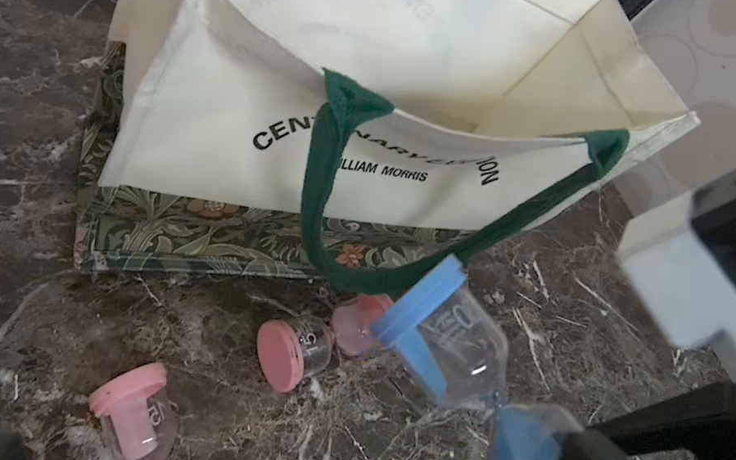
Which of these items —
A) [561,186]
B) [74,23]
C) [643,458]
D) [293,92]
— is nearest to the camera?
[293,92]

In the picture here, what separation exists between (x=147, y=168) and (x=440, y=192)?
0.203m

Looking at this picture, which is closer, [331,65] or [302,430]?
[302,430]

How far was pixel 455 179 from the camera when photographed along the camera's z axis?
39.2 cm

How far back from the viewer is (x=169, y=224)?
364mm

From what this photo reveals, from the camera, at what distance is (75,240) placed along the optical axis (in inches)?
13.34

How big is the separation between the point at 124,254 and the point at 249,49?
19.9 cm

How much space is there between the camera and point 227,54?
234 millimetres

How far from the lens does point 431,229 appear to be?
419mm

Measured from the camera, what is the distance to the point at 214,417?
354mm

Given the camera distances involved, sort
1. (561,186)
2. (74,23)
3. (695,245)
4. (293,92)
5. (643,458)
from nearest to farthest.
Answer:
(695,245), (293,92), (561,186), (74,23), (643,458)

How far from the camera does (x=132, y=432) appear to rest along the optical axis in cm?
30.6

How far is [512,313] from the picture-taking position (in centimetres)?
55.3

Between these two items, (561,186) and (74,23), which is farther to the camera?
(74,23)

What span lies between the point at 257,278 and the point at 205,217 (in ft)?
0.295

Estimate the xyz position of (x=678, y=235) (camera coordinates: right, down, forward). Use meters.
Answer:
(0.077, 0.000, 0.154)

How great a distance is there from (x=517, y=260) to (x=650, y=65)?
0.254m

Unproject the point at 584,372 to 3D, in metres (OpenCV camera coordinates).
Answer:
(0.196, 0.119, 0.568)

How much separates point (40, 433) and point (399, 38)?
34.4cm

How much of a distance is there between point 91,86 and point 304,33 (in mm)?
178

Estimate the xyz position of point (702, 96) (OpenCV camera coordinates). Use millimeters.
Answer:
(422, -166, 760)

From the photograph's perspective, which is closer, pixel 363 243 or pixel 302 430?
pixel 302 430

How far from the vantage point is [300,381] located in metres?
0.398
